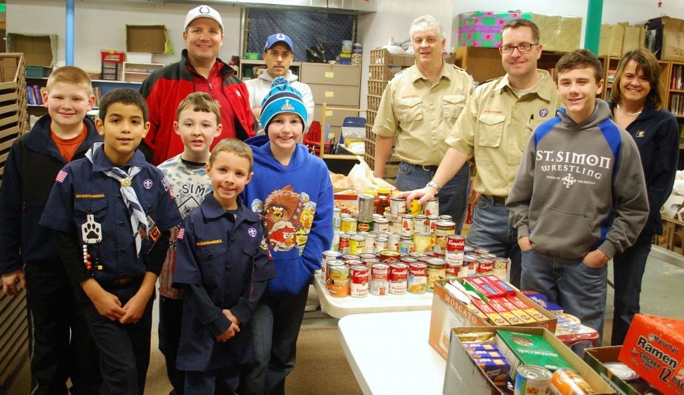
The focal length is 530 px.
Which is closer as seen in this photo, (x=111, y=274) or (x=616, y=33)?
(x=111, y=274)

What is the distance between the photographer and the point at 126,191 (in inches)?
74.0

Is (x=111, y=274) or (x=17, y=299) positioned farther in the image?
(x=17, y=299)

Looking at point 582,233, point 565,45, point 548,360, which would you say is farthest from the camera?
point 565,45

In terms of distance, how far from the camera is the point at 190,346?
1.89m

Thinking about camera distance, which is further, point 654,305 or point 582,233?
point 654,305

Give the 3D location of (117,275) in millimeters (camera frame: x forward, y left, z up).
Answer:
(1893, 793, -275)

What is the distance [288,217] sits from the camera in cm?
207

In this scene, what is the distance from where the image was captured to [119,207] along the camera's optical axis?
1.88m

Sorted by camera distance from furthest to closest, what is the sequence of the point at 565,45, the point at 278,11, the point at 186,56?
the point at 278,11 > the point at 565,45 > the point at 186,56

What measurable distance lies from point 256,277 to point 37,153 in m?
1.00

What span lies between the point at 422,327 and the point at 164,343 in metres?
1.25

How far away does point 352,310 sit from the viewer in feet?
5.79

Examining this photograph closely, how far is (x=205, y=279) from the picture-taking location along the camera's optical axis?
6.14 ft

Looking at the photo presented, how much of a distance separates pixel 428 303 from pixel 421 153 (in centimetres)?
169

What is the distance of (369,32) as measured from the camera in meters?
10.1

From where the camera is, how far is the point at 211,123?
7.28 ft

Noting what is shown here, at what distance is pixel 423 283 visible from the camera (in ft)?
6.23

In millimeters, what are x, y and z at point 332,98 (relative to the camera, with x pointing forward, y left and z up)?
(10258, 186, 1903)

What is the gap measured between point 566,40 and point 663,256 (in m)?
3.52

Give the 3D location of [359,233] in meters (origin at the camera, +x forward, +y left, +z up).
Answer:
(2.13, -0.07, -0.15)

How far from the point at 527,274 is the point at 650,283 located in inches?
131

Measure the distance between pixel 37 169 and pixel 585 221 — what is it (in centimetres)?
212
